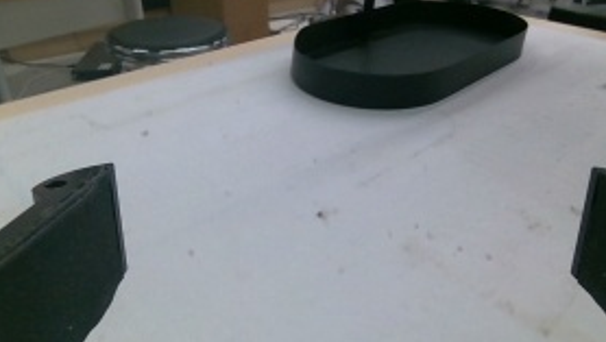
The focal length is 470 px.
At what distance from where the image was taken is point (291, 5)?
2.980m

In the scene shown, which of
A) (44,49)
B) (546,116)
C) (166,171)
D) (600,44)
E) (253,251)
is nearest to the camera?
(253,251)

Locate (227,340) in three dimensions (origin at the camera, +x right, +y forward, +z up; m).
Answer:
(-0.031, 0.195, -0.069)

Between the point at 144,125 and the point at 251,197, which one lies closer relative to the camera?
the point at 251,197

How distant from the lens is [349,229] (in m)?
0.256

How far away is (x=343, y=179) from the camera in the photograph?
11.72 inches

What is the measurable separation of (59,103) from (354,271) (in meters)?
0.294

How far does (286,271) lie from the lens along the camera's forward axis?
22.9 centimetres

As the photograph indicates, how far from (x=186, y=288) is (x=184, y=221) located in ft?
0.167

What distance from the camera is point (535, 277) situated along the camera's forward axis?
228 mm

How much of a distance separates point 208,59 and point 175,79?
57 mm

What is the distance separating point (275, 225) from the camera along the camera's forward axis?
259 mm

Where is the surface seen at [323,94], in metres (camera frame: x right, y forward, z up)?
(0.017, 0.395, 0.064)

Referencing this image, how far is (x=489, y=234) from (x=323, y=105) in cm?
18.3

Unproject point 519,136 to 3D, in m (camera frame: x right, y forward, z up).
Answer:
(0.161, 0.351, 0.026)

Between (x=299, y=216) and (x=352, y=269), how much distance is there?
0.048m

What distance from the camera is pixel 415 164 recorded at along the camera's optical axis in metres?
0.315

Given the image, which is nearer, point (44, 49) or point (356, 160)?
point (356, 160)

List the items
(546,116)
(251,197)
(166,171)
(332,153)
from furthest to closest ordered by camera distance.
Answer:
(546,116)
(332,153)
(166,171)
(251,197)

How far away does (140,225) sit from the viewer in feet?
0.838

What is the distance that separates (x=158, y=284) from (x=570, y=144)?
0.973ft

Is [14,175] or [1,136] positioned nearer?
[14,175]

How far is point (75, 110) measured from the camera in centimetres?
37.7
